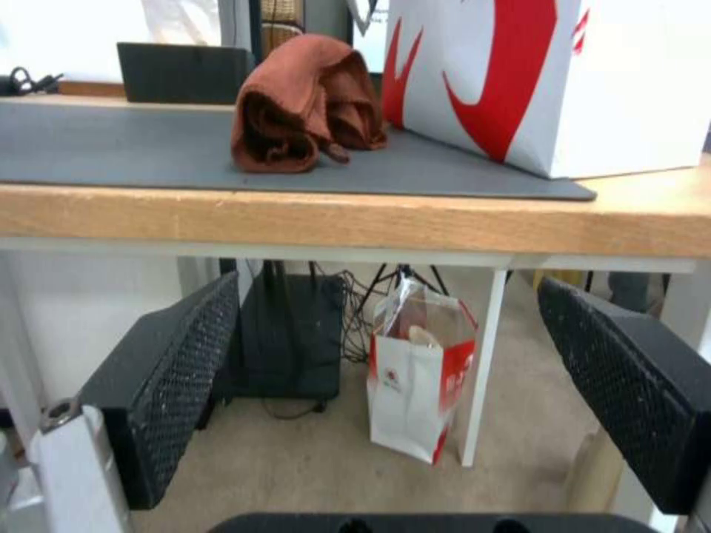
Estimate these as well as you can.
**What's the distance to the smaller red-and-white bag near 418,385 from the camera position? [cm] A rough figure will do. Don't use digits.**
one hundred one centimetres

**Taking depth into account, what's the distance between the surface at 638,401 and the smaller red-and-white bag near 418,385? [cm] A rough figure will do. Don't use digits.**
ninety-six centimetres

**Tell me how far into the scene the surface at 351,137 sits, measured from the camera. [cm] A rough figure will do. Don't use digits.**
thirty-four centimetres

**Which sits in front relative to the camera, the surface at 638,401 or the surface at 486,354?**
the surface at 638,401

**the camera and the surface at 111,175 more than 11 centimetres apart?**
yes

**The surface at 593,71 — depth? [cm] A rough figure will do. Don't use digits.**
twenty-six centimetres

